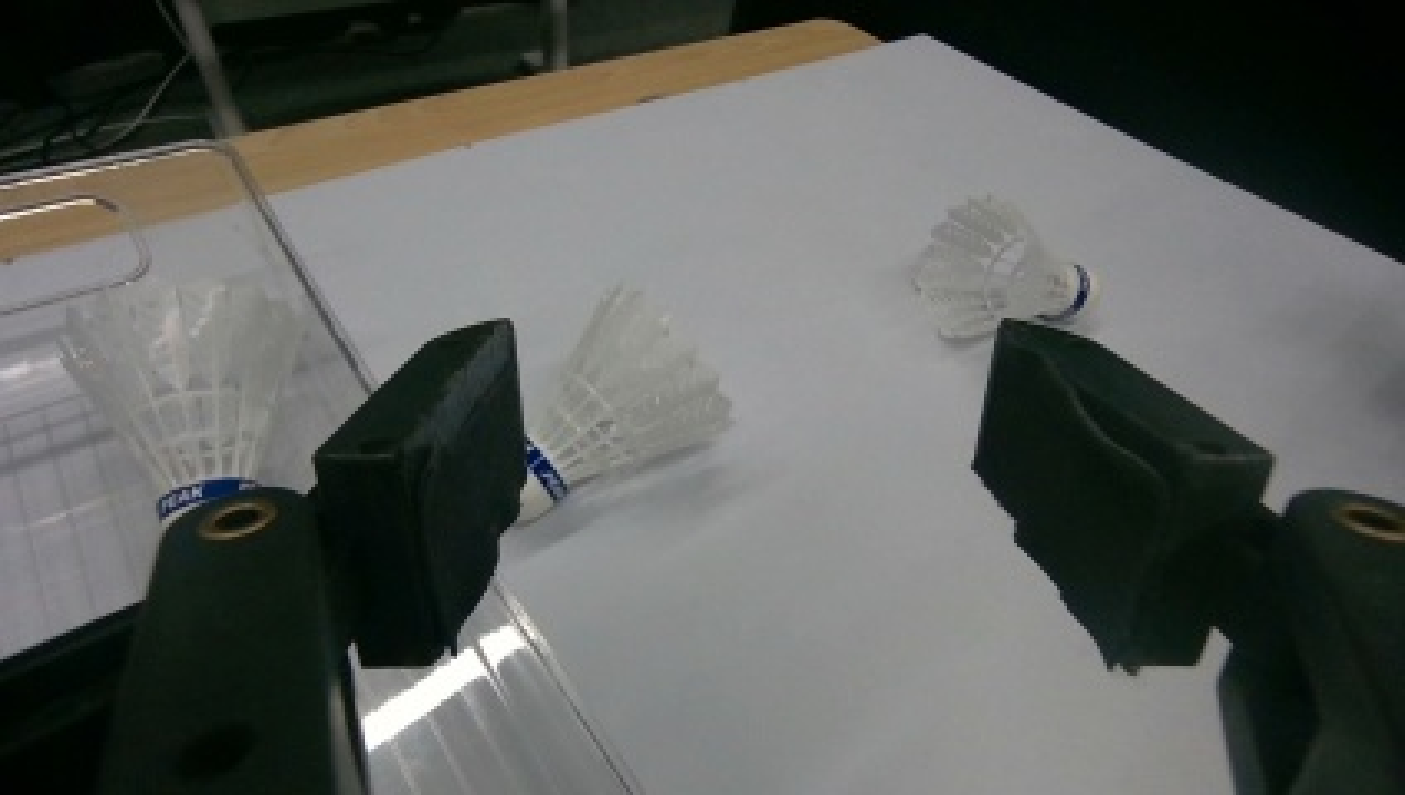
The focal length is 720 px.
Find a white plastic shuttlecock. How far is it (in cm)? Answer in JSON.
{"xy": [992, 276], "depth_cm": 33.1}
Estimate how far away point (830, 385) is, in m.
0.298
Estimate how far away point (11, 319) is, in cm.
27.0
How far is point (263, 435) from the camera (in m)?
0.214
